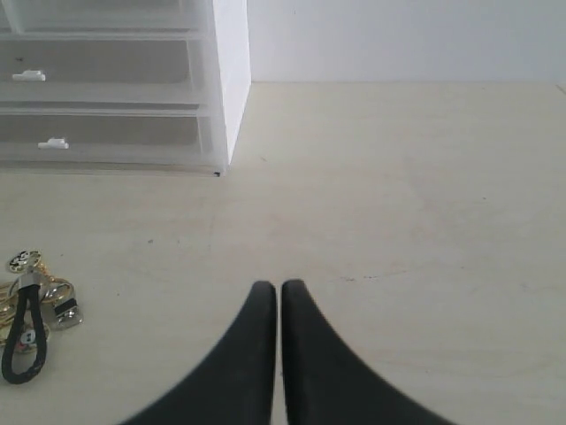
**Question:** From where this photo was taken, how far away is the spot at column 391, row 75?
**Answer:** Maybe 0.649 m.

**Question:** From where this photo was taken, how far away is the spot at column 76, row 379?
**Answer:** Maybe 0.282 m.

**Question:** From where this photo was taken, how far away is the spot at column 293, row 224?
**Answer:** Maybe 0.402 m.

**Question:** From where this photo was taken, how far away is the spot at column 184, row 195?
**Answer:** Maybe 0.440 m.

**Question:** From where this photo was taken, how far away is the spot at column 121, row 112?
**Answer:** Maybe 0.438 m.

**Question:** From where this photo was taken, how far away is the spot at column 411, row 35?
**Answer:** Maybe 0.611 m.

